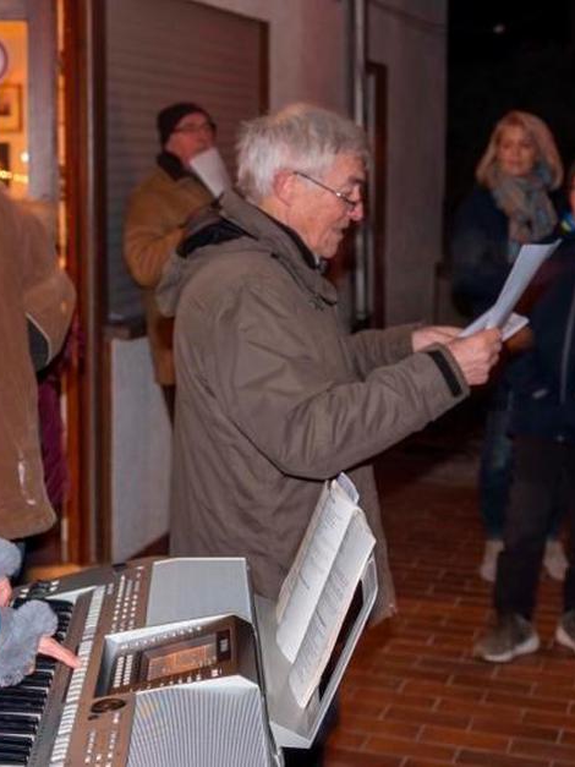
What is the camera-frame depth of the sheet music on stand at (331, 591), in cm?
217.2
